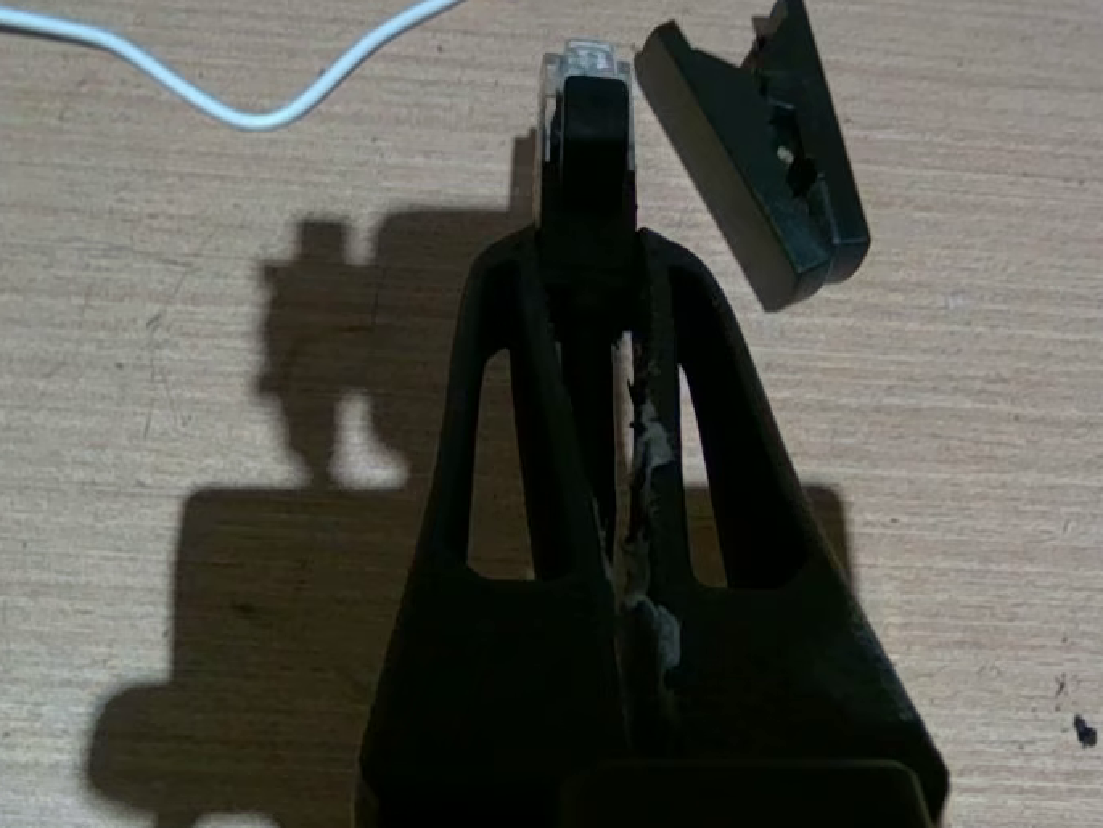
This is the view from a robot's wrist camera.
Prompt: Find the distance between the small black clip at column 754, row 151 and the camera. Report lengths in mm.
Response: Roughly 182 mm from the viewpoint.

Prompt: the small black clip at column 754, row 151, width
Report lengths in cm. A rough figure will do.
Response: Around 3 cm, I'd say.

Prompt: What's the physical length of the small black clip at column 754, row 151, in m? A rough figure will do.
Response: around 0.04 m

